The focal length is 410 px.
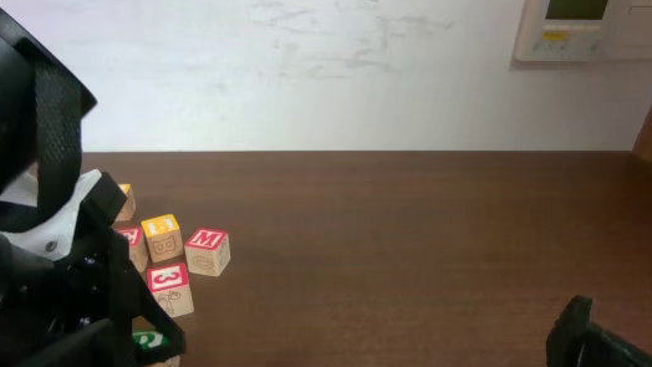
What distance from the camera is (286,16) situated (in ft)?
1.794

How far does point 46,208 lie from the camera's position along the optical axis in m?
0.150

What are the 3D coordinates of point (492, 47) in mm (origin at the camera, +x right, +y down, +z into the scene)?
(240, -196, 591)

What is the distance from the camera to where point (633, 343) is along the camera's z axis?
0.313 meters

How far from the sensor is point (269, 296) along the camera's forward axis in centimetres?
34.6

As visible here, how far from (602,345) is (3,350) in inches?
7.92

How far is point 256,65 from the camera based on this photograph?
572 mm

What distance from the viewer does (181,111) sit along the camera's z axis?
0.593 metres

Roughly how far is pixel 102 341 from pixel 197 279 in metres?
0.297

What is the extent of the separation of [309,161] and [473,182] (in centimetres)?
23.5

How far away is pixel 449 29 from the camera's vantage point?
57.3 cm

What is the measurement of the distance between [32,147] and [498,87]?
2.014 ft

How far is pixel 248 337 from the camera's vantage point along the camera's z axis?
30.5 cm

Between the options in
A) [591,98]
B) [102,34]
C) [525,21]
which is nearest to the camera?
[102,34]

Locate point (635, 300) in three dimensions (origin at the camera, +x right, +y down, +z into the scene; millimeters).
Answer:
(276, 104, 357)

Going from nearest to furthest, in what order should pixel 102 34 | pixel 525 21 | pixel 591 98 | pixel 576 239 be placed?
pixel 576 239
pixel 102 34
pixel 525 21
pixel 591 98

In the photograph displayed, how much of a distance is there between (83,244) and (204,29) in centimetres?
41.8

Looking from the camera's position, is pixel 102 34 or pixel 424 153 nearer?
pixel 102 34

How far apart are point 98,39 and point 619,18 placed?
2.375 feet

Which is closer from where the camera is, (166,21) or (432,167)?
(166,21)

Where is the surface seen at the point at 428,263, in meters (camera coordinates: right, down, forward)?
(0.101, 0.078, 0.395)

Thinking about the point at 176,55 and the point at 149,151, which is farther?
the point at 149,151

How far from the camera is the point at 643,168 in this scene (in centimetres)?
62.6
